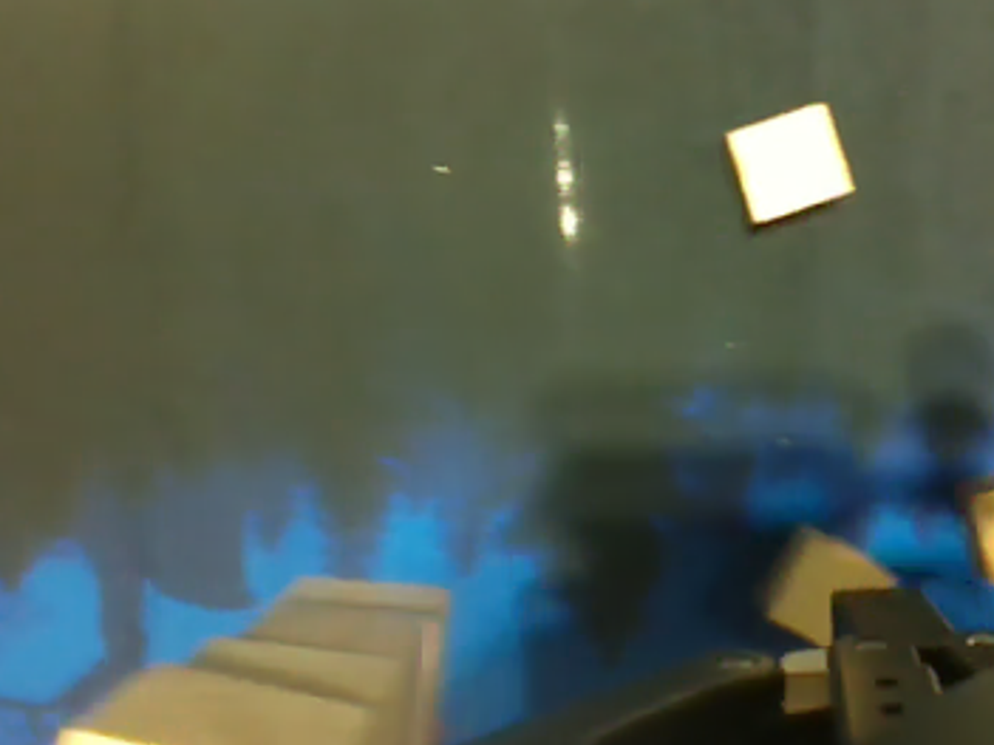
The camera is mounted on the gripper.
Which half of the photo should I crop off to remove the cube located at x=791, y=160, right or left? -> right
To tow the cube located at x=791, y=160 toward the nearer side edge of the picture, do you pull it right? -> yes
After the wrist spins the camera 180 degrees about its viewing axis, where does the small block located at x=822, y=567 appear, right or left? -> left
